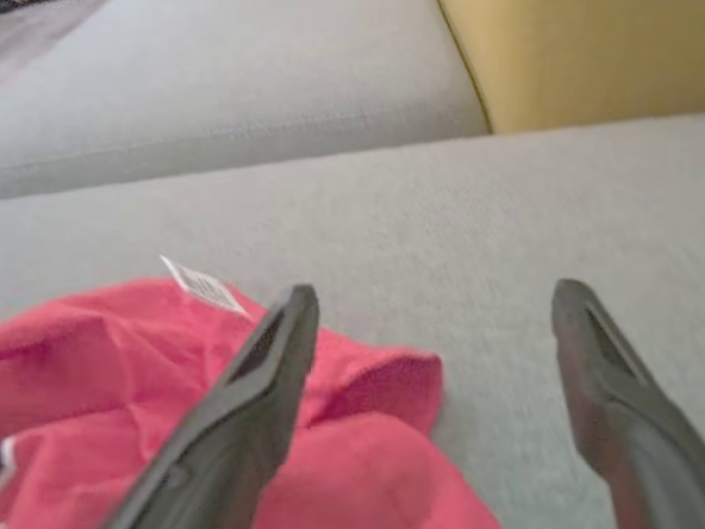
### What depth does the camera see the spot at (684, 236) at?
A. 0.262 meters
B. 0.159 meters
A.

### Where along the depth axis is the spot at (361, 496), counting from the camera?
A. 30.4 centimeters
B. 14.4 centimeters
B.

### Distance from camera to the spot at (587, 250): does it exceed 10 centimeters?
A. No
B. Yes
B.

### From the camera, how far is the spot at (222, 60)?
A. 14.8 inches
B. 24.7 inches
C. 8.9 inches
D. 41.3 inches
B.

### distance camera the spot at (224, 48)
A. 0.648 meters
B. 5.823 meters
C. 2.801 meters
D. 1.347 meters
A.

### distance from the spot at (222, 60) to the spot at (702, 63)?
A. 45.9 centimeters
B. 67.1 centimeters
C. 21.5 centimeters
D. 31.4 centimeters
A.

